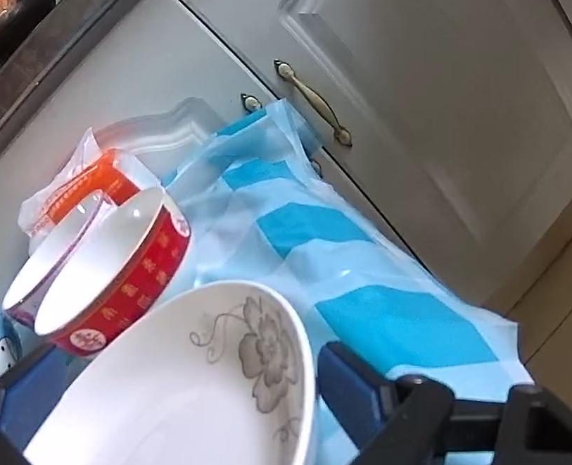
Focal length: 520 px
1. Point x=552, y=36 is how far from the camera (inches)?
24.0 in
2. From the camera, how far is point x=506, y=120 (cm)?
62.4 cm
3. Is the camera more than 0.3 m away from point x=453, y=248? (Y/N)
Y
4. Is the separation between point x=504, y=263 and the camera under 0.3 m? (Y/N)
N
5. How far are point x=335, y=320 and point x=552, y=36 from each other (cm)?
62.4 cm
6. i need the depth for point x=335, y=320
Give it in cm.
18.2 cm
